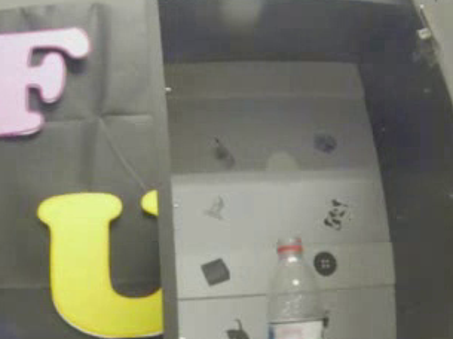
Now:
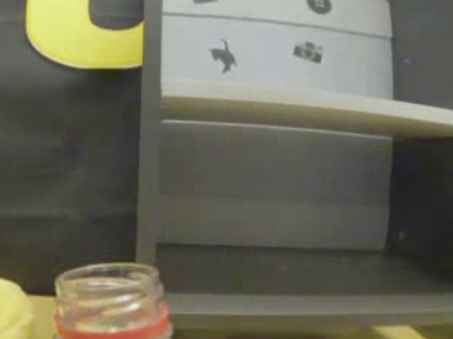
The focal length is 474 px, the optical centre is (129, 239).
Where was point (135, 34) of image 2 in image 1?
[154, 302]
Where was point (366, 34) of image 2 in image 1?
[371, 287]
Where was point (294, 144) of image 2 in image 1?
out of view
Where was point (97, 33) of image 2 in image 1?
[118, 301]
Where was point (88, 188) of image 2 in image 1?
out of view
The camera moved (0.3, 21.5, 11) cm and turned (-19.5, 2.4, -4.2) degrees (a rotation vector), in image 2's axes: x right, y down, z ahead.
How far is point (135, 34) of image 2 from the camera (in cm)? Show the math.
Same point in image 1: (154, 302)
Lens distortion: too large to triangulate
Depth: about 69.2 cm
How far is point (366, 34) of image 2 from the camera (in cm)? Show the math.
Same point in image 1: (371, 287)
Lens distortion: too large to triangulate
Depth: about 57.9 cm
